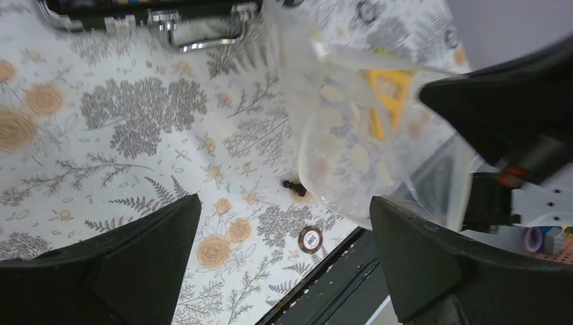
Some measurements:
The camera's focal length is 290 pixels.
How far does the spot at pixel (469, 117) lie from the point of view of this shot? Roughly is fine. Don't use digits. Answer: Two hundred six millimetres
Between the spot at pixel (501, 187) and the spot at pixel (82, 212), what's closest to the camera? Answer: The spot at pixel (82, 212)
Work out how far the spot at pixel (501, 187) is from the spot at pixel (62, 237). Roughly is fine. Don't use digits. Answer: Five hundred thirty-seven millimetres
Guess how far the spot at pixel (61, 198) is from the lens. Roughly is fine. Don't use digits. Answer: Two hundred eighty-eight millimetres
